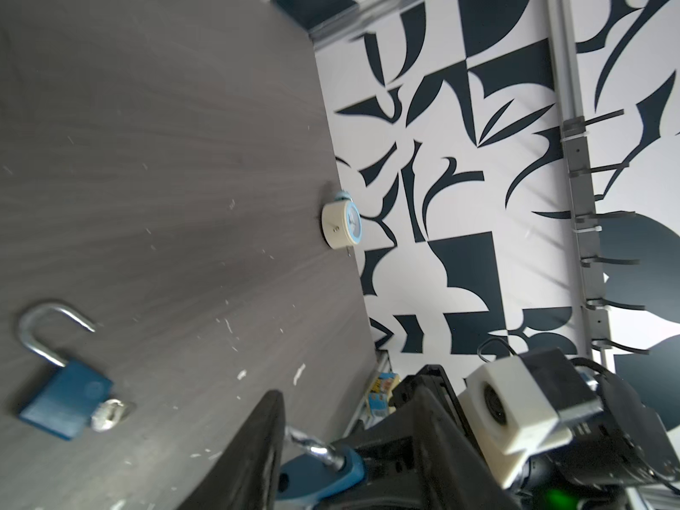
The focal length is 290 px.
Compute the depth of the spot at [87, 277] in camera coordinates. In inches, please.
approx. 8.7 inches
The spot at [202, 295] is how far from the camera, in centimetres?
approx. 30.4 centimetres
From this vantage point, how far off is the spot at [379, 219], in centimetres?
approx. 68.8 centimetres
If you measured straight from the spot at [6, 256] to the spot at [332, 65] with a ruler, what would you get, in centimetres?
approx. 65.7 centimetres
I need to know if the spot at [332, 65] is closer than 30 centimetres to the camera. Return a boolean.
false
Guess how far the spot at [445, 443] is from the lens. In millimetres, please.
approx. 70 millimetres
